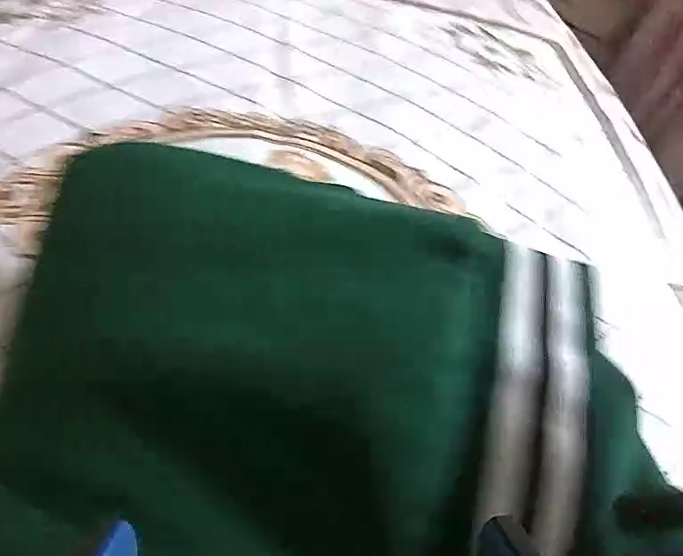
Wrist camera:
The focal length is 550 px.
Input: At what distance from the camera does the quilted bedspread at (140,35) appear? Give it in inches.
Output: Approximately 18.9 in
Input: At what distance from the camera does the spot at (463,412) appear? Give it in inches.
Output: Approximately 8.1 in
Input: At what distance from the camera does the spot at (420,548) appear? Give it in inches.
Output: Approximately 7.3 in
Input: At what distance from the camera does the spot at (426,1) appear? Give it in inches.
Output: Approximately 25.6 in
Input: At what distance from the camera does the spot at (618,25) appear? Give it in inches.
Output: Approximately 54.7 in
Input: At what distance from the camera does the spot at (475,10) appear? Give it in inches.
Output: Approximately 26.5 in
